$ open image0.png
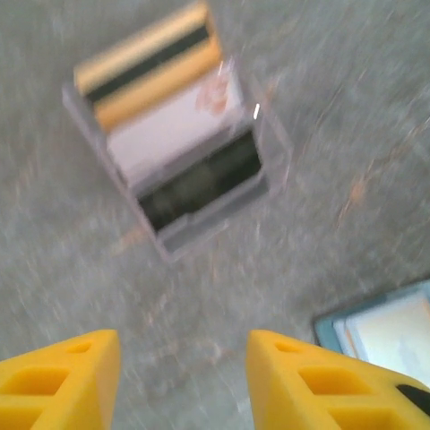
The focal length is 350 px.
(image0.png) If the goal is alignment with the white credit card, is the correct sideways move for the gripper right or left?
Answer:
Left
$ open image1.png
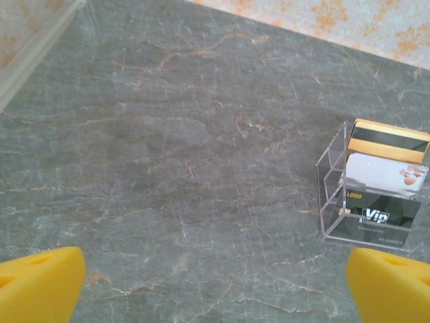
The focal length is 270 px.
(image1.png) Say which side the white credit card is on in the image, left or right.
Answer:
Right
